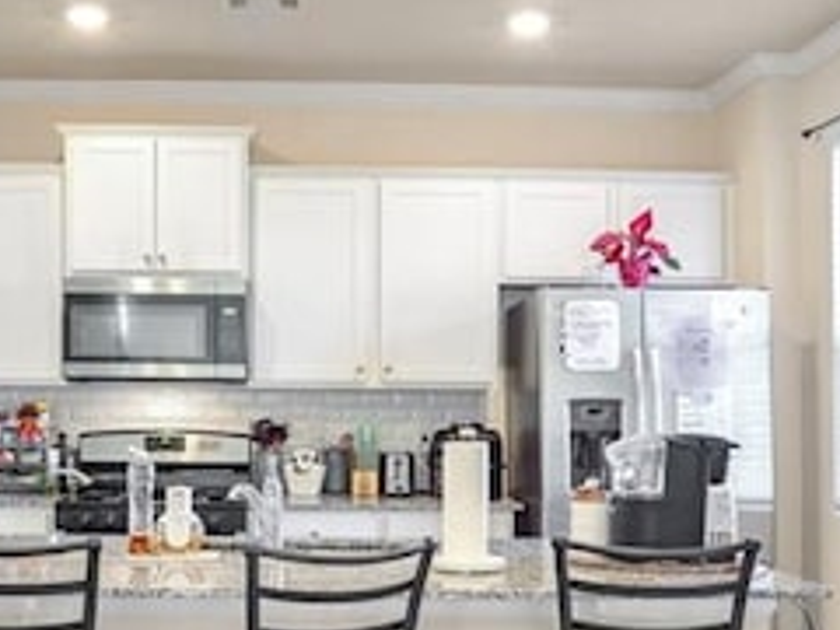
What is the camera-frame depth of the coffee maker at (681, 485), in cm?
287.7
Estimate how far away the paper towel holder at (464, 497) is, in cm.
295.9
